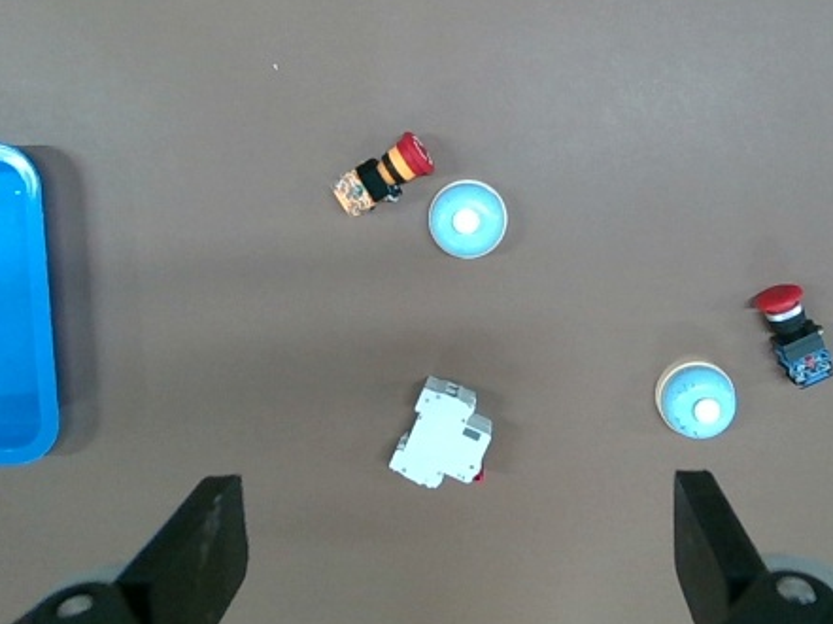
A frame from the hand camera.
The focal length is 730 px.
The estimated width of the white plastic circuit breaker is 2.3 inches.
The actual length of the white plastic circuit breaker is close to 3.3 inches.
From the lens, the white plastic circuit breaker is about 23.1 inches away.
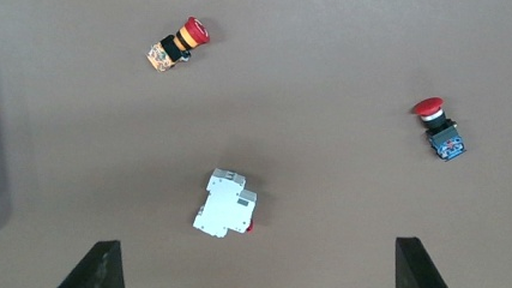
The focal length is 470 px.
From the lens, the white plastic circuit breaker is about 23.5 inches away.
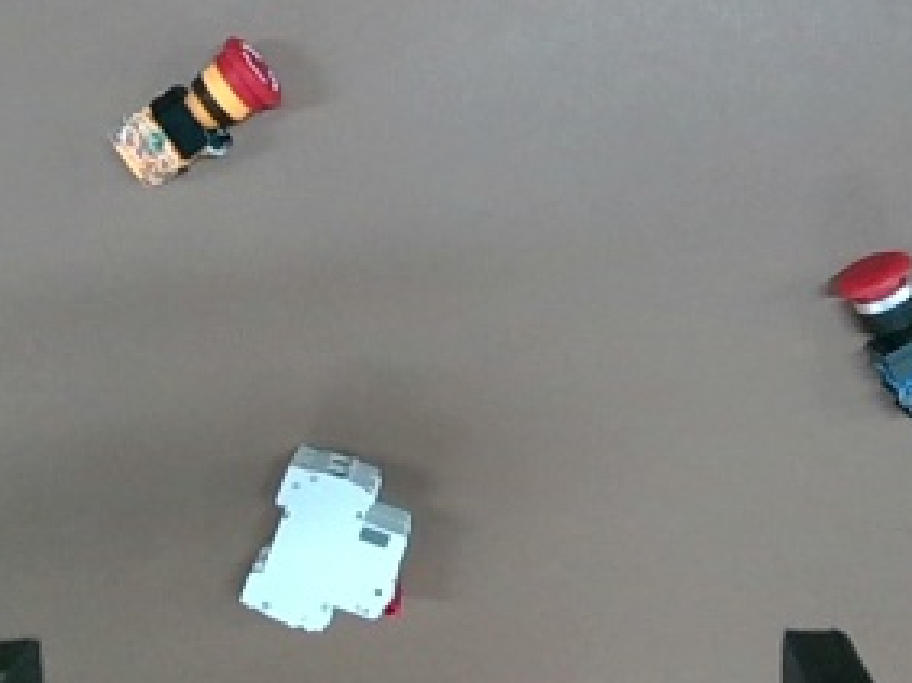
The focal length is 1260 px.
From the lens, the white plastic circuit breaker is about 23.5 inches away.
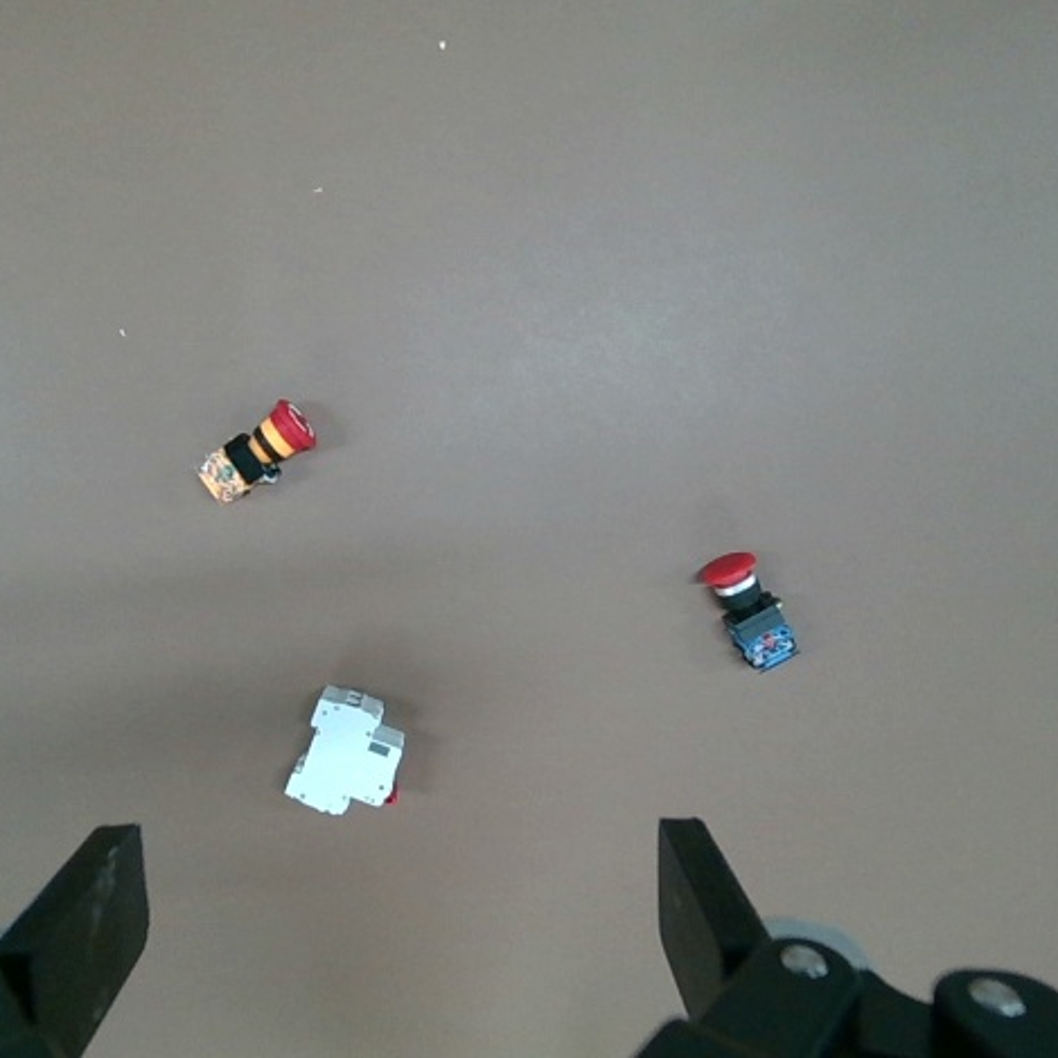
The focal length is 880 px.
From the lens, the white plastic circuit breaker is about 23.5 inches away.
